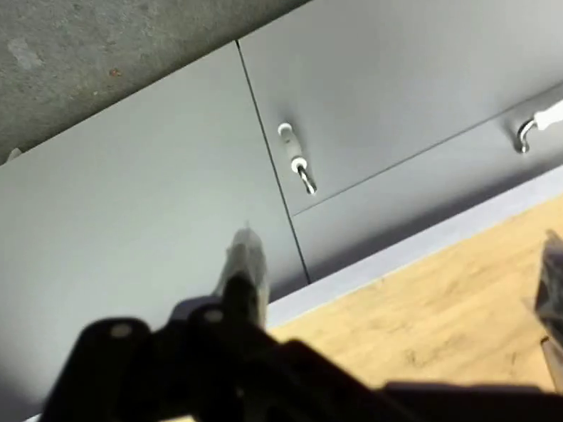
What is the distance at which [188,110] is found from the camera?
83.1 centimetres

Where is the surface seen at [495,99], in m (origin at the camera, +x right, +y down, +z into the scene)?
(0.215, -0.111, 0.523)

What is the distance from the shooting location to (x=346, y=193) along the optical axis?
0.532 m

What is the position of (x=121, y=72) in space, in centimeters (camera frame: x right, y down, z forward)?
(-32.6, -28.2, 107.9)

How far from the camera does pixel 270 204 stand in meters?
0.579

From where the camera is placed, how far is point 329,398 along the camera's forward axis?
0.083 metres

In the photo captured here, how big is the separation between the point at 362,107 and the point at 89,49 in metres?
0.667

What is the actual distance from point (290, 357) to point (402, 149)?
1.529ft

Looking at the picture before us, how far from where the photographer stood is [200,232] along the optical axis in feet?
1.965

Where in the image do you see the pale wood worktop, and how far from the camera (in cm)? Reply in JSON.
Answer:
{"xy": [460, 292], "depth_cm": 47.4}

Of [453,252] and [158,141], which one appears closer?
[453,252]

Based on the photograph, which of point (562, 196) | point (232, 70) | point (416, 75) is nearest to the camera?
point (562, 196)

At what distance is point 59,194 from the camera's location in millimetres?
821

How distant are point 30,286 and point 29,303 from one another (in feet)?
0.104

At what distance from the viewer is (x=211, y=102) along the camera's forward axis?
0.816m

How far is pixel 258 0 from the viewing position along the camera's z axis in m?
1.021

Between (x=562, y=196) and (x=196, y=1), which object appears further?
(x=196, y=1)

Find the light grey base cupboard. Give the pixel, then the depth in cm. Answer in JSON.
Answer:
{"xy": [139, 178], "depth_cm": 74.6}

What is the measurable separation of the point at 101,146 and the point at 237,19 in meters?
0.380
